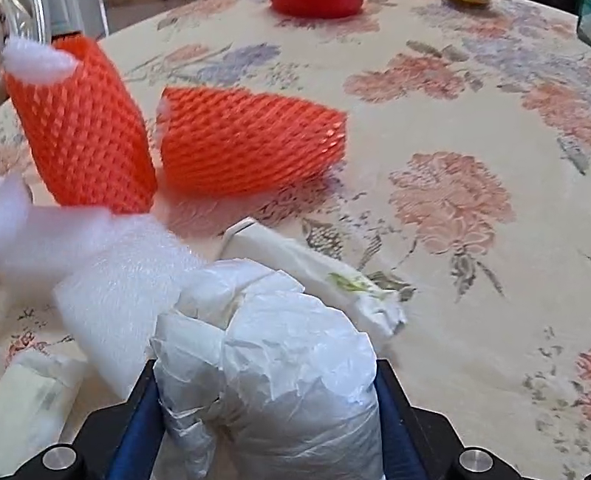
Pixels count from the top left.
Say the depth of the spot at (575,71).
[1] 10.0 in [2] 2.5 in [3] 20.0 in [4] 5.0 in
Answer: 3
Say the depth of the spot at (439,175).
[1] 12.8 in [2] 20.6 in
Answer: 1
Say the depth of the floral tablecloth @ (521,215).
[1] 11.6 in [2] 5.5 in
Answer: 1
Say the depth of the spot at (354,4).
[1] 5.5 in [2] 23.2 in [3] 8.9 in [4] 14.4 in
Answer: 2
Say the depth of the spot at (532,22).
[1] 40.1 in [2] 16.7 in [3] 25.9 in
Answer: 3
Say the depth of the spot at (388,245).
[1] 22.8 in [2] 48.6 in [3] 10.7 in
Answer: 3
